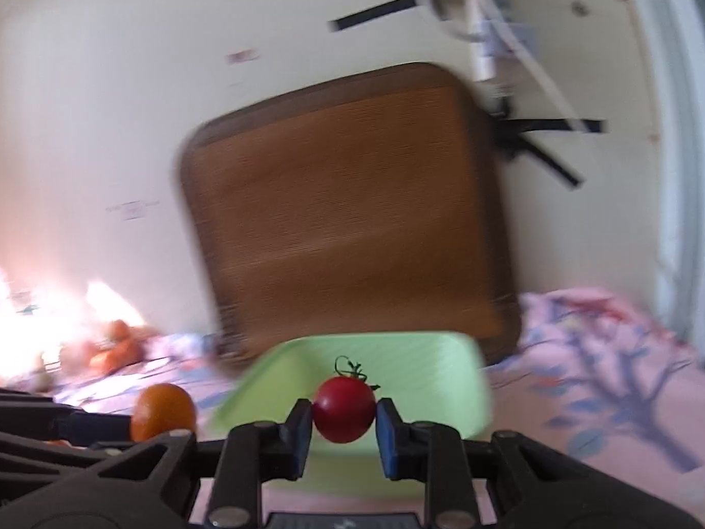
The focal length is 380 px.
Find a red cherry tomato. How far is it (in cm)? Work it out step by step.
Position in the image: (343, 410)
Edges: (344, 376), (344, 443)
Size in pixels = 443 - 376 = 67 px
Physical size: about 2.5 cm
Distance from the camera = focal length * physical size / size in pixels = 380 * 2.5 / 67 = 14.2 cm
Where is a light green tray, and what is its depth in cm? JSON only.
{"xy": [431, 376], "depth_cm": 32.9}
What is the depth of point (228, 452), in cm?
8.0
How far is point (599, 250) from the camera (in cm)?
41.7
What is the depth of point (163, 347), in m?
0.507
